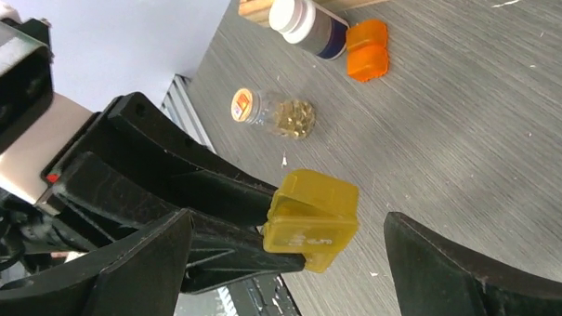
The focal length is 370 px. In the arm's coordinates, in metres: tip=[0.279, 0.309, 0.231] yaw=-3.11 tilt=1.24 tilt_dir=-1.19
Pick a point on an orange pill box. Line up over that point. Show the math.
Orange pill box: at (368, 50)
Where the gripper would land: (330, 223)
Offset right in the image ~ -0.075 m (as if seen from straight overhead; perspective puts the point's pixel right of the landing spot)
Offset up in the image ~ 0.192 m
Image right, in the arm's axes = (cos(yaw), sin(yaw)) = (cos(-3.11), sin(-3.11)) = (-1.000, -0.032)
Image up, in the arm's axes = (-sin(yaw), cos(yaw)) = (0.032, -1.000)
Move = offset right * image right + offset up * image up = -0.075 * (-1.000, -0.032) + 0.192 * (0.032, -1.000) = (0.081, -0.190) m
Goal = tip + move = (0.279, 0.309) + (0.081, -0.190) = (0.360, 0.119) m
Distance to move = sqrt(0.081**2 + (-0.190)**2) = 0.207 m
Lined up before the move (within 0.02 m)? 0.207 >= 0.02, so no
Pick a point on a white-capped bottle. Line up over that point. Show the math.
White-capped bottle: at (307, 22)
Where the gripper would land: (330, 223)
Offset right in the image ~ -0.117 m
Offset up in the image ~ 0.223 m
Image right, in the arm's axes = (cos(yaw), sin(yaw)) = (cos(-3.11), sin(-3.11)) = (-1.000, -0.032)
Image up, in the arm's axes = (-sin(yaw), cos(yaw)) = (0.032, -1.000)
Move = offset right * image right + offset up * image up = -0.117 * (-1.000, -0.032) + 0.223 * (0.032, -1.000) = (0.124, -0.219) m
Goal = tip + move = (0.279, 0.309) + (0.124, -0.219) = (0.403, 0.090) m
Distance to move = sqrt(0.124**2 + (-0.219)**2) = 0.252 m
Lined up before the move (within 0.02 m)? 0.252 >= 0.02, so no
